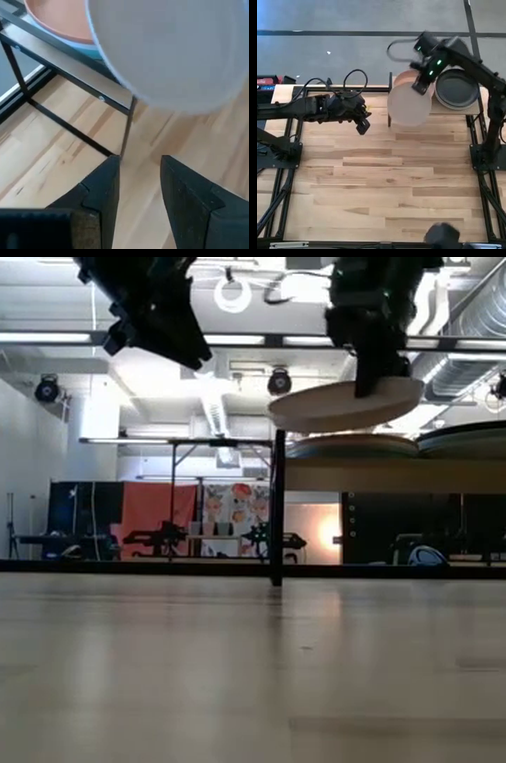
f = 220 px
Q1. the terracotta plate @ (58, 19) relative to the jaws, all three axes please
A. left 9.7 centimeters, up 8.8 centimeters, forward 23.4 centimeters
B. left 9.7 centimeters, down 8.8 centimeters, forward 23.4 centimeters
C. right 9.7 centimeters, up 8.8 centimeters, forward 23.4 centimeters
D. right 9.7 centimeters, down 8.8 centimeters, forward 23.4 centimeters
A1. A.

